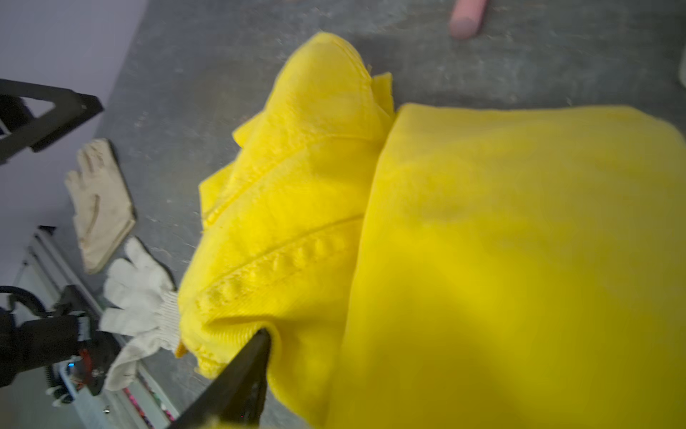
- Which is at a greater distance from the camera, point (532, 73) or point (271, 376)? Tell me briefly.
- Point (532, 73) is the more distant one.
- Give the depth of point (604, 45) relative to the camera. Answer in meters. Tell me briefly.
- The camera is 0.189 m from point (604, 45).
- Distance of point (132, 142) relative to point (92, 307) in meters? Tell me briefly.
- The distance is about 0.276 m.
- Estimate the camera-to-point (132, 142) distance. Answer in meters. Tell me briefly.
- It's 0.448 m away.
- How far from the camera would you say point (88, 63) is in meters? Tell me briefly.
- I'd say 0.504 m.
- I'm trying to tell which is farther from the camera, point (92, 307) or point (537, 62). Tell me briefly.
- Farther: point (92, 307)
